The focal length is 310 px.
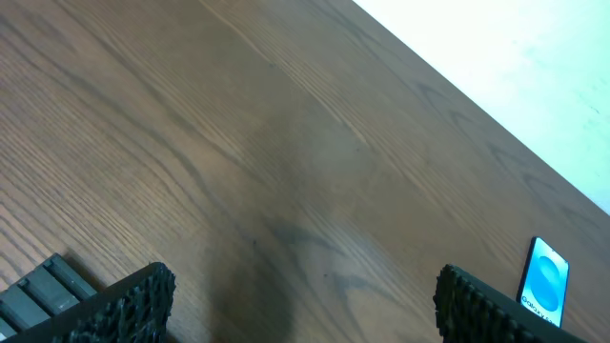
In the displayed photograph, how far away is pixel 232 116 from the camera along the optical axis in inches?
17.24

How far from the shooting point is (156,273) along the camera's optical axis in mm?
87

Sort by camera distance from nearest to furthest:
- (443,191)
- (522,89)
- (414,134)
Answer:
(443,191), (414,134), (522,89)

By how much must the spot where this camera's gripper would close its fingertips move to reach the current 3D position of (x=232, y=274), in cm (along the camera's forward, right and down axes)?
(24.4, -8.1, 7.9)

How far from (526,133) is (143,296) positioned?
2.695 feet

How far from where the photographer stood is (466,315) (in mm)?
79

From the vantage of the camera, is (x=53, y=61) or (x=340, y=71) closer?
(x=53, y=61)

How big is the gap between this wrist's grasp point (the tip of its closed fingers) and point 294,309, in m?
0.278

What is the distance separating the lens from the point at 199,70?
1.500 ft

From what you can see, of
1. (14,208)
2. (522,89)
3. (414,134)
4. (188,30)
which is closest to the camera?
(14,208)

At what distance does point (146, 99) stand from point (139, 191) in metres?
0.132

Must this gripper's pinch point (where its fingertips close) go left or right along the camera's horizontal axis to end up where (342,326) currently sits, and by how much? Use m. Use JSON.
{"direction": "right", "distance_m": 0.042}

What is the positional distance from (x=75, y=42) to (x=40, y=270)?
0.983ft

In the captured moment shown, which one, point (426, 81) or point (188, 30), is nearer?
point (188, 30)

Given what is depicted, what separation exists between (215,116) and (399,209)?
0.991 ft

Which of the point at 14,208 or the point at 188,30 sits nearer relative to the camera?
the point at 14,208

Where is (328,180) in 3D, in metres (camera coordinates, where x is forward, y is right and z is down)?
(0.448, 0.030, 0.013)

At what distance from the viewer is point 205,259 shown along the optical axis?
0.336 m

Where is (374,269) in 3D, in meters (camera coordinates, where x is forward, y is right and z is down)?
(0.406, 0.088, 0.128)

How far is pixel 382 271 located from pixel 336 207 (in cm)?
10.3

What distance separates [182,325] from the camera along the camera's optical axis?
300mm

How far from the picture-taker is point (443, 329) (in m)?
0.091

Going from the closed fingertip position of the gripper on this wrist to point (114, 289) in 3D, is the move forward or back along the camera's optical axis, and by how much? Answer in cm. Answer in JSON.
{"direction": "back", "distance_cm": 2.2}

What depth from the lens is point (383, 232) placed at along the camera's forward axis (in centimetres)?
44.0

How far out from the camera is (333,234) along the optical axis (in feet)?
1.339

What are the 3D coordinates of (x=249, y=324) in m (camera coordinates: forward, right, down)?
(0.322, -0.061, 0.160)

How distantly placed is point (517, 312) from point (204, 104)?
43.0 centimetres
